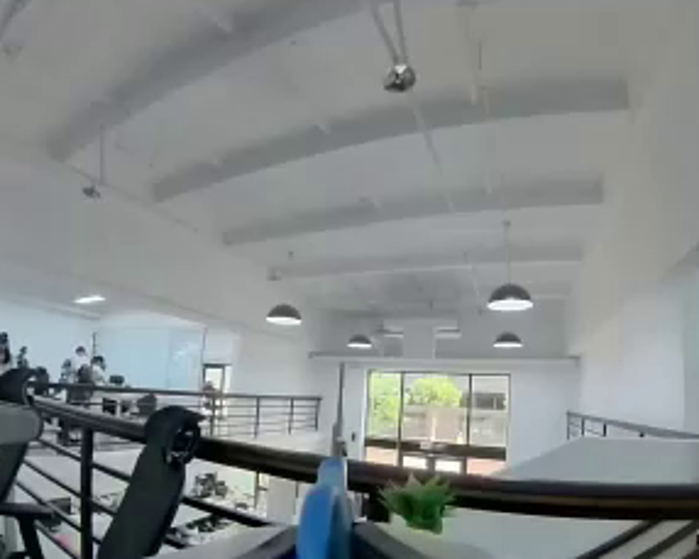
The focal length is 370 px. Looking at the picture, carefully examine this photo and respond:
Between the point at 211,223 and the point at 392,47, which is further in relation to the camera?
the point at 211,223

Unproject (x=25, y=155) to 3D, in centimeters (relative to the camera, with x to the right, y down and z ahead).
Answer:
(-345.6, -150.6, 322.6)

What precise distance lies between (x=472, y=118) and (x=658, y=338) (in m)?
2.612

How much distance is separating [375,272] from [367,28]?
372.5 centimetres

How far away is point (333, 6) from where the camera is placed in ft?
7.371

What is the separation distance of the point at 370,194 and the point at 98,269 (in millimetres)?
3530

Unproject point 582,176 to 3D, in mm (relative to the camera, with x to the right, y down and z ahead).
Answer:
(2558, -1204, 3766)

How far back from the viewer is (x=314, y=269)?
19.598 feet

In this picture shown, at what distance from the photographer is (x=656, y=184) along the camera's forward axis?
244.4 centimetres

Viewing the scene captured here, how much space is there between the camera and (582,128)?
3116mm

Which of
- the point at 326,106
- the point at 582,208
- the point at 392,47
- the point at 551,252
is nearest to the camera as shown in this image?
the point at 392,47

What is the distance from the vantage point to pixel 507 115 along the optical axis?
3.052m

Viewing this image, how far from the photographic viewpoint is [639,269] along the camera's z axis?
9.378 feet

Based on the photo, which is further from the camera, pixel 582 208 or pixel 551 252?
pixel 551 252

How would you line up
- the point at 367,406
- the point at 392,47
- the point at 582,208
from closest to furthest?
the point at 392,47
the point at 582,208
the point at 367,406

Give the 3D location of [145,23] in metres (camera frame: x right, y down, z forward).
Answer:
(-1.423, -1.913, 2.276)

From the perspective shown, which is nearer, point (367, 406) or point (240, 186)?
point (240, 186)

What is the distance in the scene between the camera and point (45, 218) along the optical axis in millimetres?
3667

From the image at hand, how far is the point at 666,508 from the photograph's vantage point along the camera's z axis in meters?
0.597

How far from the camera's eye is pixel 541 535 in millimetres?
1701

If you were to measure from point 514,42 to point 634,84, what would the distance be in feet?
3.557

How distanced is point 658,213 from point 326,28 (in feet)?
9.222

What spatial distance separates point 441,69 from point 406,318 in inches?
172.81
